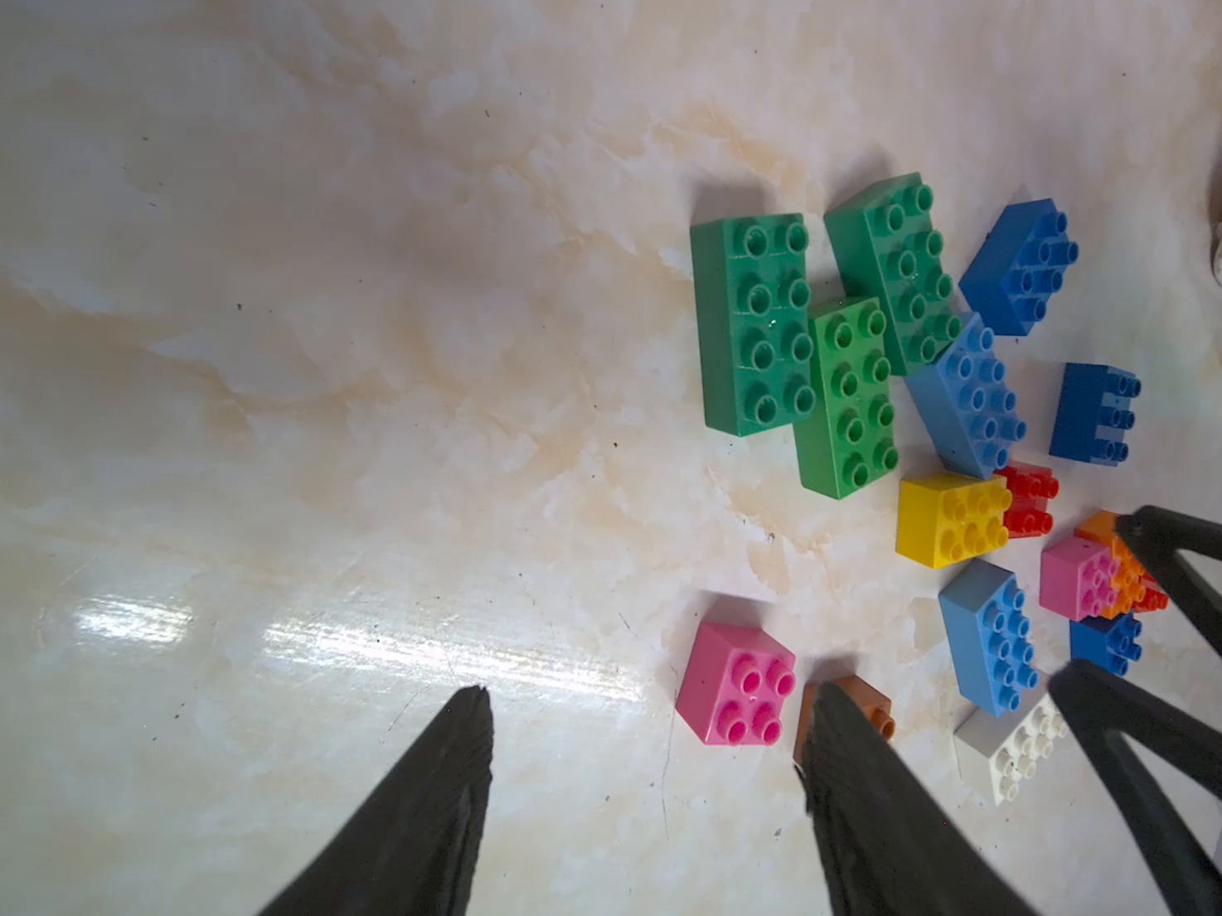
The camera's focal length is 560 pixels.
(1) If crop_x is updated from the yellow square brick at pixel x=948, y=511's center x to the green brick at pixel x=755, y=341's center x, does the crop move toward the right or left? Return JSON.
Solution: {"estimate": "left"}
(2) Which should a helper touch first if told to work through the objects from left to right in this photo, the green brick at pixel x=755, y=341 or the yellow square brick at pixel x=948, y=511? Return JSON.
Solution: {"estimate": "the green brick"}
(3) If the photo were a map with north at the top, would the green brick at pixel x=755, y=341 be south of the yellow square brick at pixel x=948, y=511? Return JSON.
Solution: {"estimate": "no"}
